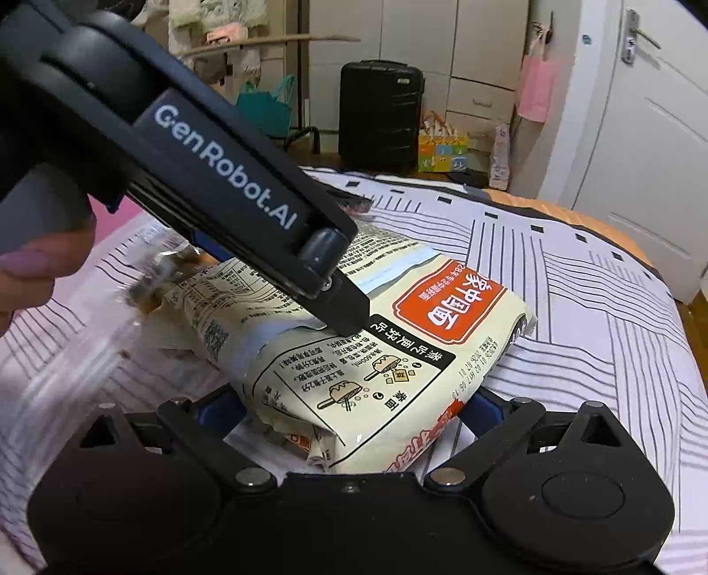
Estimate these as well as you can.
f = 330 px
Prompt: Hey, which is nearer the camera, the noodle packet at x=398, y=354 or the black suitcase at x=380, y=115? Use a full sentence.
Response: Between the black suitcase at x=380, y=115 and the noodle packet at x=398, y=354, the nearer to the camera turns out to be the noodle packet.

Prompt: What's the range from the camera to the point at x=414, y=208 (centimeters)? Use a full sentence.
Response: Measured from the camera, the point at x=414, y=208 is 34.2 centimeters away.

Prompt: Tell me how much more distant the point at x=283, y=124 is than the point at x=349, y=308. I need it in centimeters. Use a full sentence.
Response: With the point at x=349, y=308 set to zero depth, the point at x=283, y=124 sits at 129.1 centimeters.

Prompt: depth from camera for the point at x=236, y=203
I need it in centimeters. Use a full sentence.
Response: Relative to the camera, the point at x=236, y=203 sits at a depth of 7.5 centimeters.

Prompt: Work out how far the point at x=380, y=97 is from the camera's viewpoint. I need it in centimeters. Use a full sentence.
Response: The distance from the camera to the point at x=380, y=97 is 122.8 centimeters.

Prompt: Seen from the camera, which is farther off, the point at x=302, y=384 or the point at x=169, y=179? Use a full sentence.
Response: Between the point at x=302, y=384 and the point at x=169, y=179, the object deeper in the scene is the point at x=302, y=384.

Prompt: Distance between the black suitcase at x=380, y=115 and the noodle packet at x=398, y=354 please
I need it in centimeters. Use a full sentence.
Response: The actual distance between the black suitcase at x=380, y=115 and the noodle packet at x=398, y=354 is close to 147.0 centimeters.

Prompt: Give the 3D distance separating the point at x=414, y=208 and the point at x=169, y=179. I need it in centimeters. Use a full sentence.
Response: Between the point at x=414, y=208 and the point at x=169, y=179, the distance is 31.1 centimeters.

